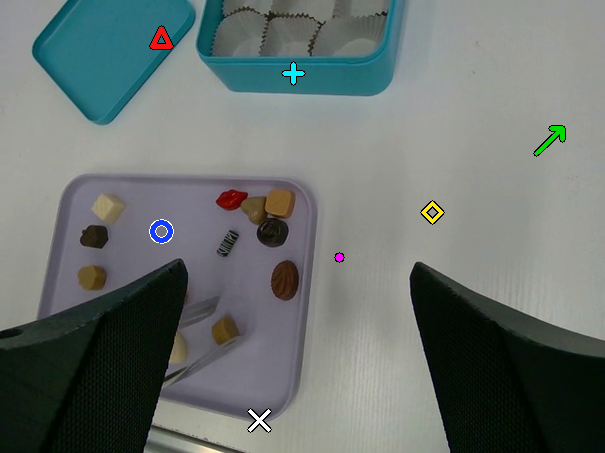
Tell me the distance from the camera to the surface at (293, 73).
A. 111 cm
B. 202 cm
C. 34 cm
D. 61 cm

C

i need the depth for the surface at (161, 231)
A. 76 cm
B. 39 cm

B

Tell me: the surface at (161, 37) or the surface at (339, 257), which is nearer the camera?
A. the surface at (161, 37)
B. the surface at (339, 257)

B

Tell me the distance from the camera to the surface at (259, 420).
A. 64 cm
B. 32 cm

B

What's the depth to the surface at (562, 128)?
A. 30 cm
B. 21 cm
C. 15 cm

A

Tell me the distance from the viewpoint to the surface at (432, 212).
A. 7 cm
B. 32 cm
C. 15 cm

B

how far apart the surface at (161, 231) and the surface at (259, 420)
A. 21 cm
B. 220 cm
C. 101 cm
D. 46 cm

A

